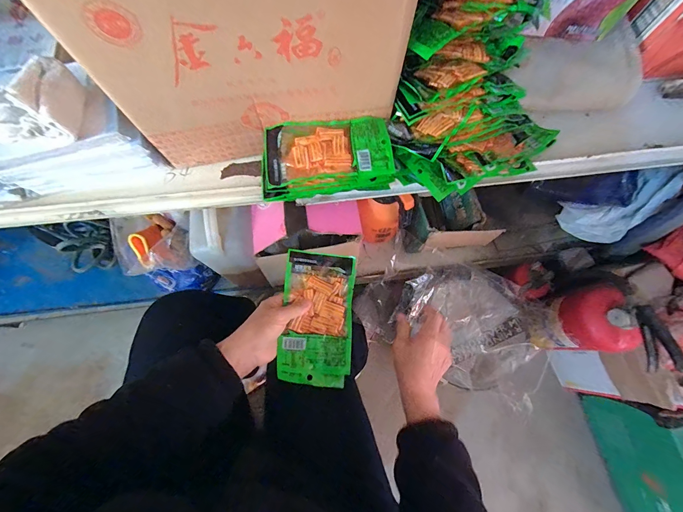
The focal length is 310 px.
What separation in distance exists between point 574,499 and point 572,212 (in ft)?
2.50

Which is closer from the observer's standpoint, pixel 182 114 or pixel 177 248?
pixel 182 114

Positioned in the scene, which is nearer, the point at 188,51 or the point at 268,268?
the point at 188,51

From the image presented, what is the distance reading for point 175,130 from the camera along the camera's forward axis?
40.7cm

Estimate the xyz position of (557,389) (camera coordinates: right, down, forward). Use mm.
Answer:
(600, 371, 857)

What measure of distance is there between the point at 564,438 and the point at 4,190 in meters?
1.31

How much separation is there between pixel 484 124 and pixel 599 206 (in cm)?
48.3

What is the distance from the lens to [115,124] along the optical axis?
39.8 cm

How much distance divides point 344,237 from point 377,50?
0.32 m

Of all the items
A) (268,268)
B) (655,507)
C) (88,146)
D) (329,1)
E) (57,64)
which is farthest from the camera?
(655,507)

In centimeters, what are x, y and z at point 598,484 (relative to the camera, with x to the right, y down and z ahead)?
(69.0, 61.4, 83.1)

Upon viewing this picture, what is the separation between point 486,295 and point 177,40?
715 millimetres

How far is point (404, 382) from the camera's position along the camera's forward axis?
411 millimetres

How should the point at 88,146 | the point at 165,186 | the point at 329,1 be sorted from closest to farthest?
1. the point at 329,1
2. the point at 88,146
3. the point at 165,186

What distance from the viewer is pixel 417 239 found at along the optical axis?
2.361 feet

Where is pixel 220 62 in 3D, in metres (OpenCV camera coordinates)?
(-0.128, -0.205, 0.326)

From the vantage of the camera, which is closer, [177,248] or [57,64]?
[57,64]

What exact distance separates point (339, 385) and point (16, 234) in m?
1.02

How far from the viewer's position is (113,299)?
0.81 m

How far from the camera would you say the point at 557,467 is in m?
0.84

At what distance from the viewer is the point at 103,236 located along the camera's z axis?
77.4cm

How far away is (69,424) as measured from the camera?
30.9 cm

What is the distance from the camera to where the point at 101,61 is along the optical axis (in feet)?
0.99
